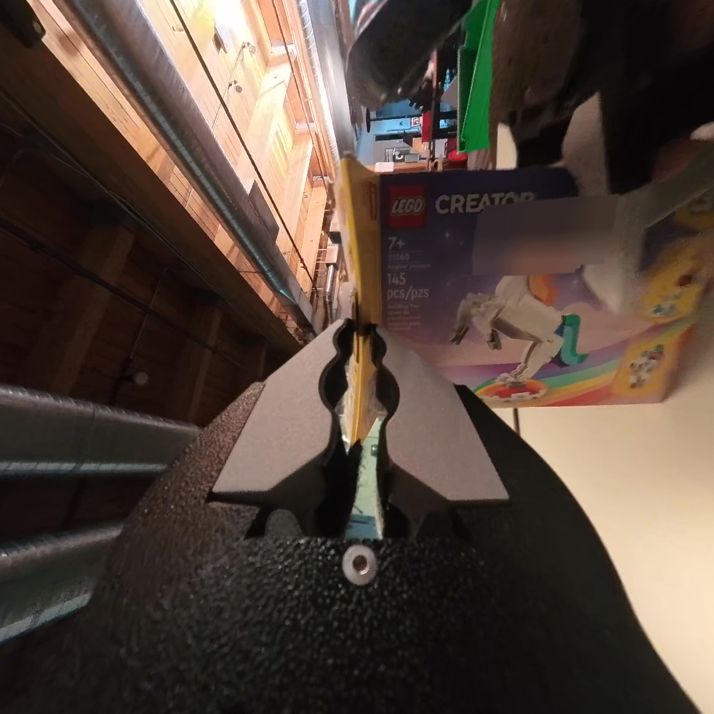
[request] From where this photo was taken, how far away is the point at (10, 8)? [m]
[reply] I'd estimate 1.35 meters.
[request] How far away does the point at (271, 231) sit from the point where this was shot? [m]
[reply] It's 3.57 meters away.
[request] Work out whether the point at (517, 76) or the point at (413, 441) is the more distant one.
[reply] The point at (517, 76), by depth.
